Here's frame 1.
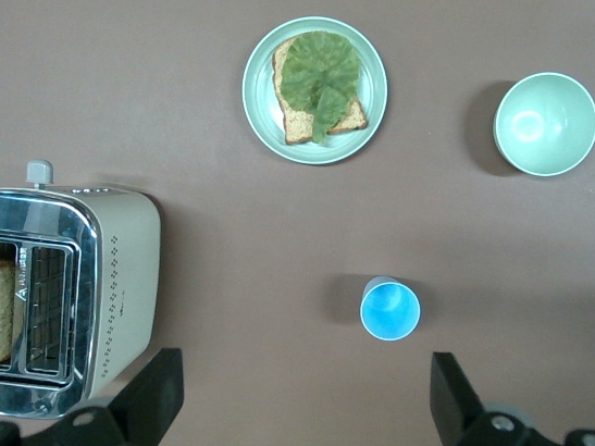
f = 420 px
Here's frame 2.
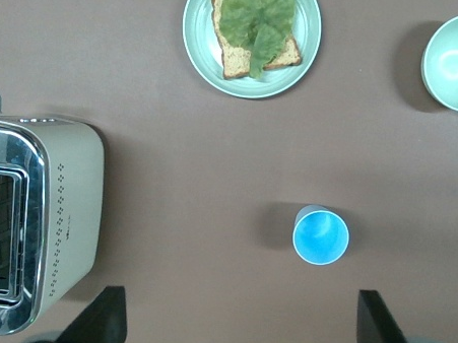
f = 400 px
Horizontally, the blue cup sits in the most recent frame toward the right.
